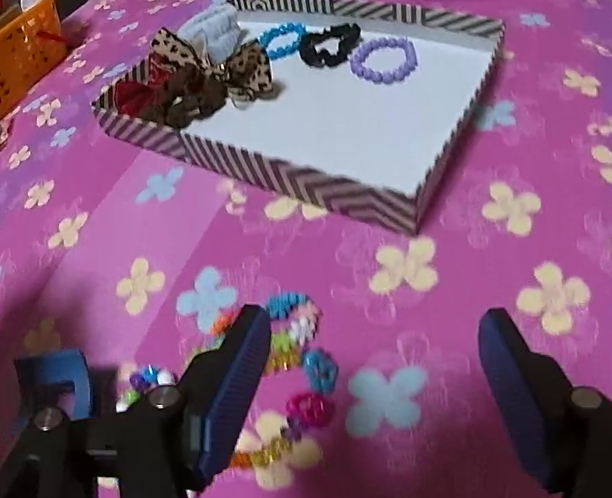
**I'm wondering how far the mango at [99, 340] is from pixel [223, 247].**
I'd need a view that shows the mango, and this one doesn't.

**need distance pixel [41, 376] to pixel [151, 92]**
Approx. 10.9 inches

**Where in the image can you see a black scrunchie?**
[330, 45]

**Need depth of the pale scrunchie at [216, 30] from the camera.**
Approx. 15.1 inches

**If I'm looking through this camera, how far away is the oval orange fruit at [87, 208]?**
This photo doesn't show any oval orange fruit.

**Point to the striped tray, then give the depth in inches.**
[322, 180], 9.2 inches

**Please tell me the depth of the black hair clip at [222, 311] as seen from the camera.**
I'd need a view that shows the black hair clip, and this one doesn't.

